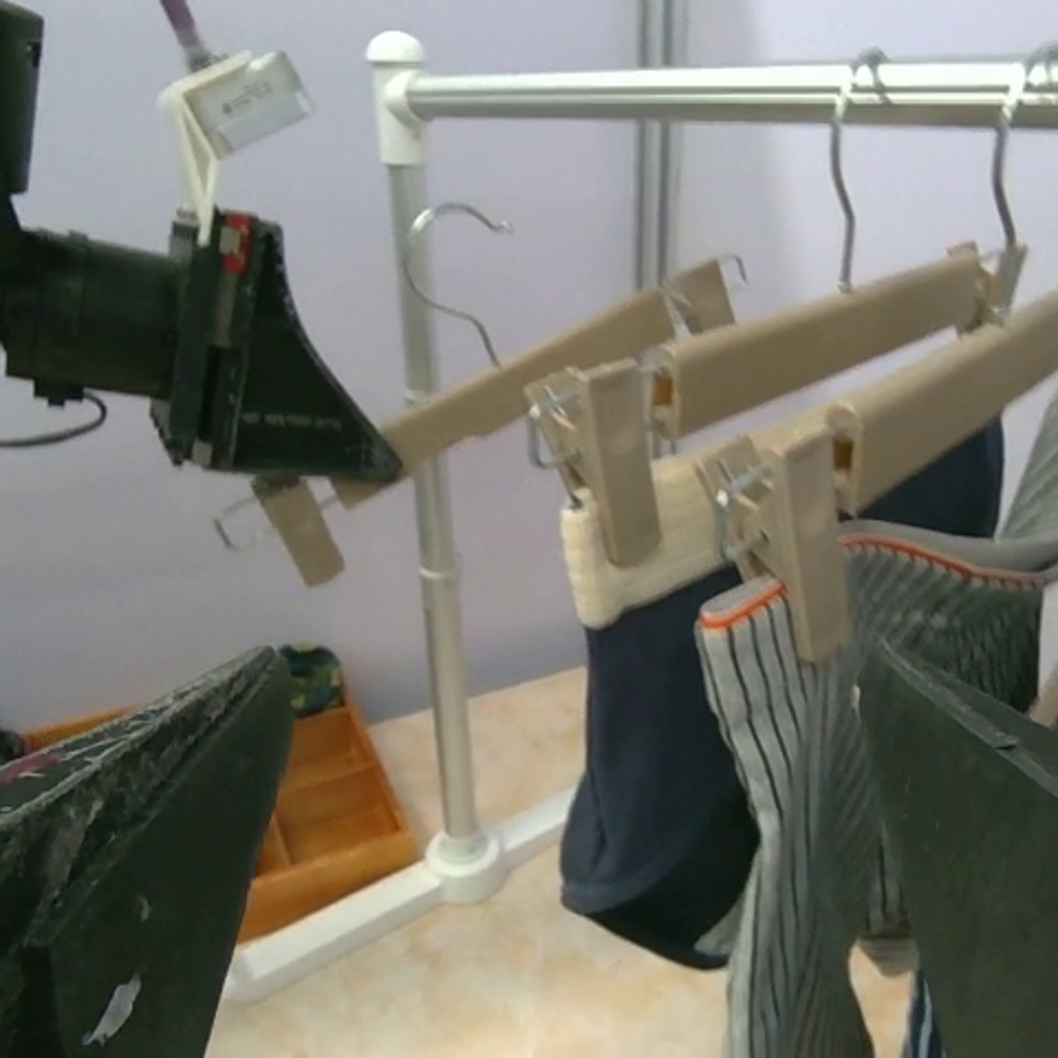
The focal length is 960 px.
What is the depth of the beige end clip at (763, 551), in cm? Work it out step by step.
True size: about 2.8 cm
Edges: (721, 557), (839, 543)
Apparent size = sqrt((839 - 721)^2 + (557 - 543)^2) = 119 px
Distance from the camera = focal length * true size / apparent size = 960 * 2.8 / 119 = 22.6 cm
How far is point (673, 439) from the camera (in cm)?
28.7
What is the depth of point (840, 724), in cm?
25.8
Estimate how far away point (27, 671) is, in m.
0.78
